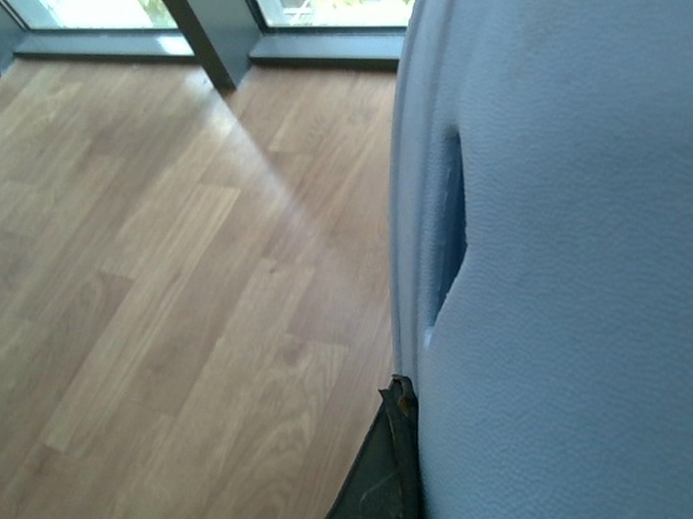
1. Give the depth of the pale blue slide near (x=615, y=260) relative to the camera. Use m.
0.059m
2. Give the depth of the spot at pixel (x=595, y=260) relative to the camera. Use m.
0.060m
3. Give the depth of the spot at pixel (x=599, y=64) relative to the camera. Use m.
0.061m
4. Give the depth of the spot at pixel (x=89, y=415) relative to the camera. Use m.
0.842m
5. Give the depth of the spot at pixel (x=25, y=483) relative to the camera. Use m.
0.807m
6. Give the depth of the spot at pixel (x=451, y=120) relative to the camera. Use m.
0.077m
